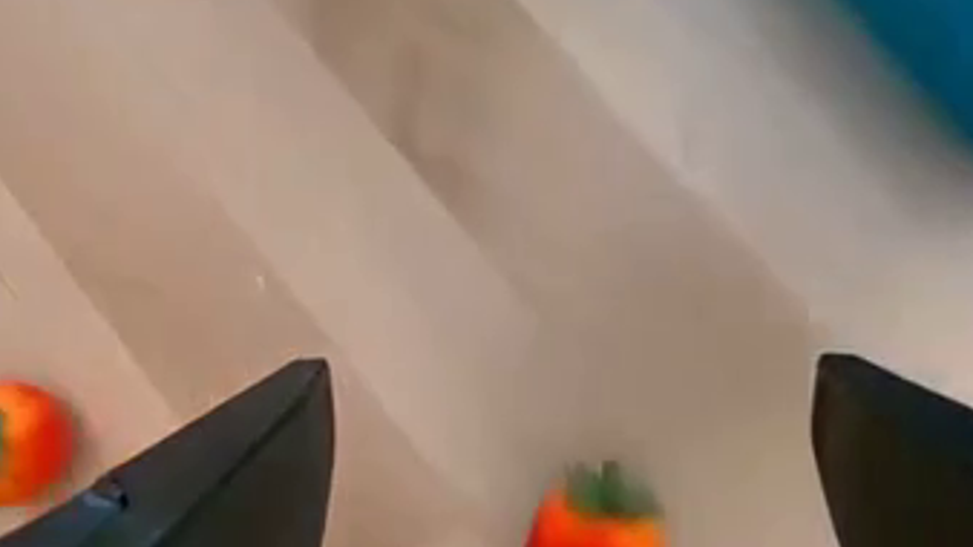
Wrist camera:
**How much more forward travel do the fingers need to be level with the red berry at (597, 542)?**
6.6 centimeters

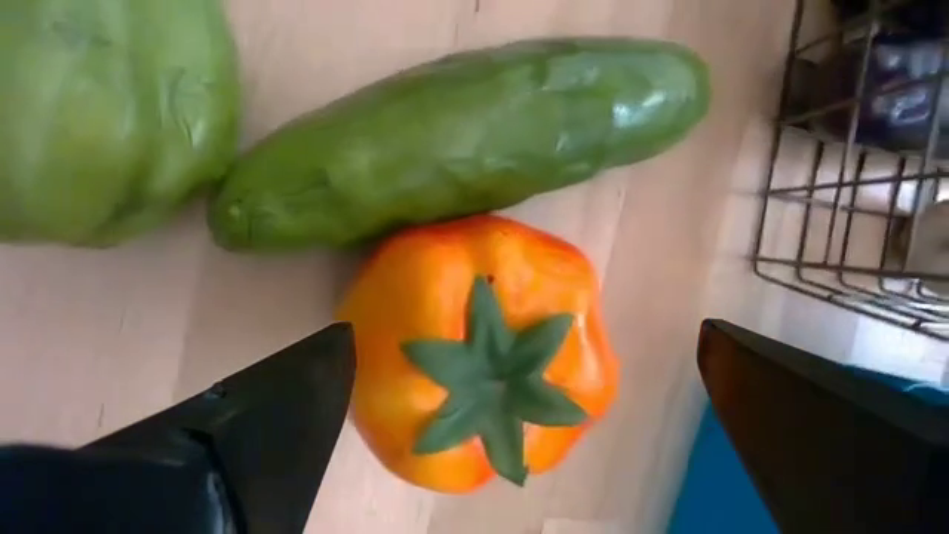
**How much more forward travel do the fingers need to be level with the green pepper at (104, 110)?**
0.6 centimeters

